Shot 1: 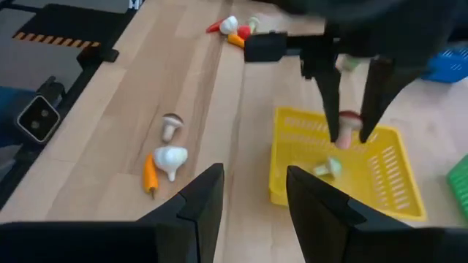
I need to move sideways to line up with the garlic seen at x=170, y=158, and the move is 8 cm left.
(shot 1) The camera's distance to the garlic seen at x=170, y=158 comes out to 26 cm.
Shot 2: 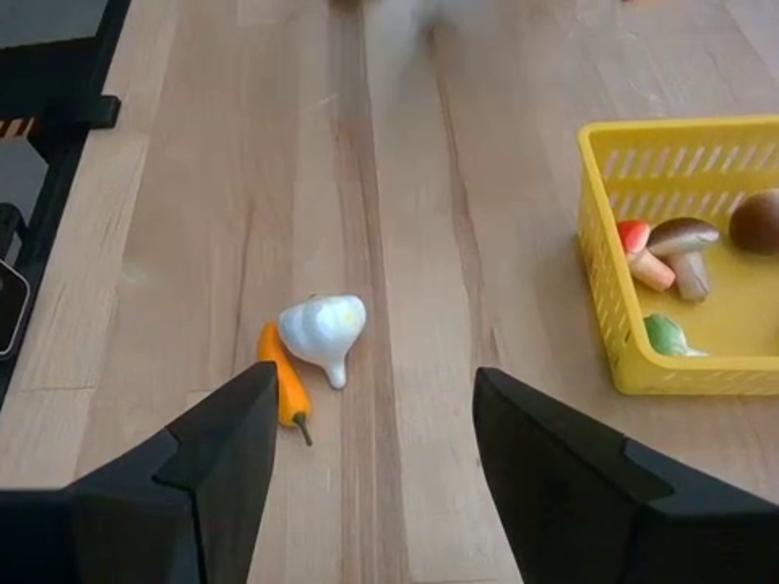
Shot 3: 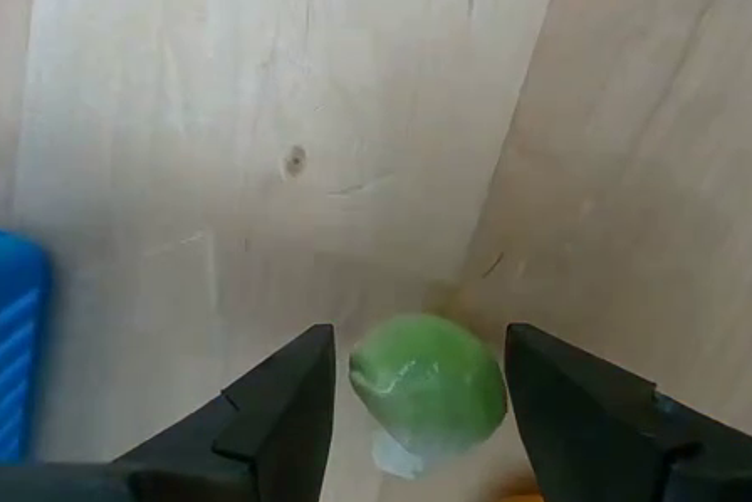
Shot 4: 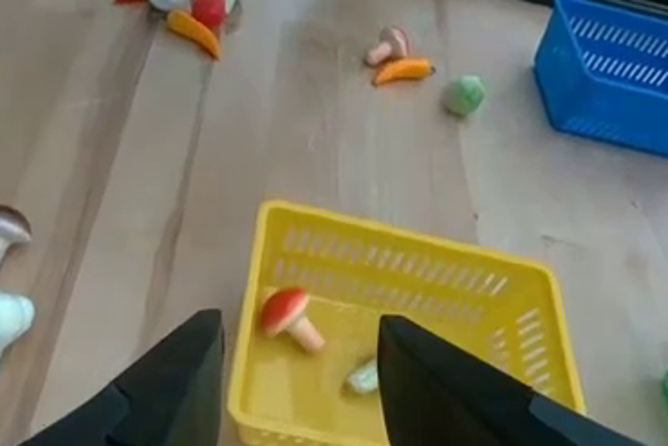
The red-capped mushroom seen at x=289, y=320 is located 18 cm from the end effector's fingertips.
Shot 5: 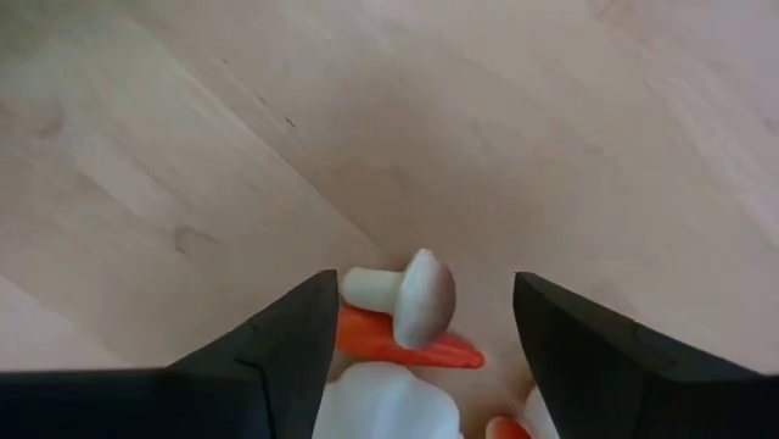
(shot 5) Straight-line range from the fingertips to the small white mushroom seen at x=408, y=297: 1 cm.
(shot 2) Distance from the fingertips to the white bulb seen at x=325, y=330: 11 cm.
